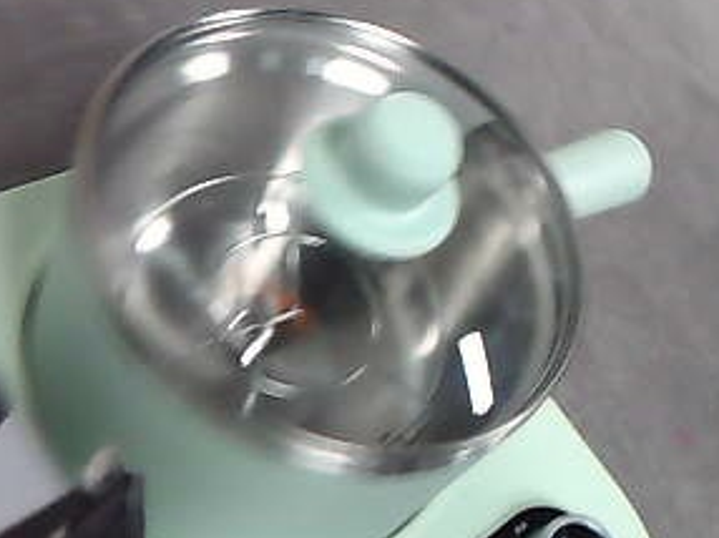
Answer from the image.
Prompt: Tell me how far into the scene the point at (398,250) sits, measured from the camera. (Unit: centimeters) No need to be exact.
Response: 32

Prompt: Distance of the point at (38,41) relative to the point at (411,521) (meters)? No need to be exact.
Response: 0.27

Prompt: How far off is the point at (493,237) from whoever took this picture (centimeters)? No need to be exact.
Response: 37

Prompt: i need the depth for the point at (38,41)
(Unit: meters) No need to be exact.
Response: 0.52

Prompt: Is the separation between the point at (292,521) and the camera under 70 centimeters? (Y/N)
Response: Y

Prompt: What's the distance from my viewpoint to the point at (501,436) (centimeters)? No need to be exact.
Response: 32

